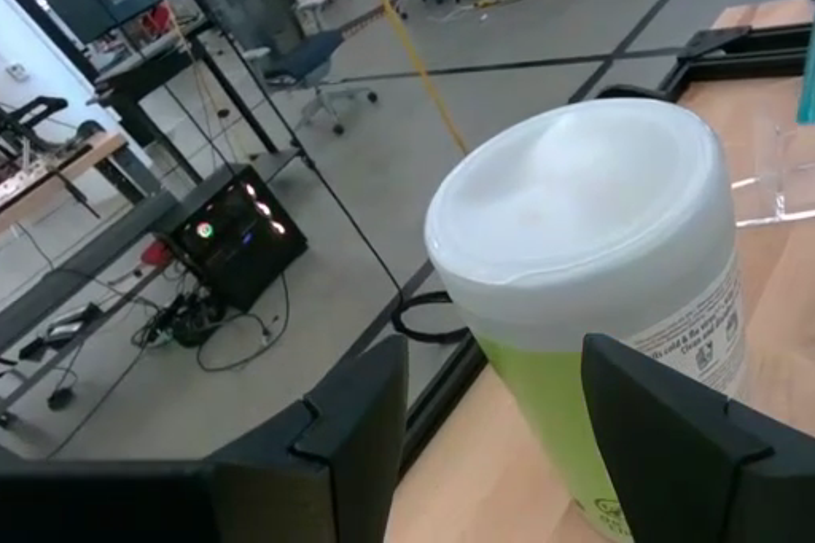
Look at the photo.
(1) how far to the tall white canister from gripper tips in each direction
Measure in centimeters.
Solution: right: 3.2, up: 1.4, forward: 6.0
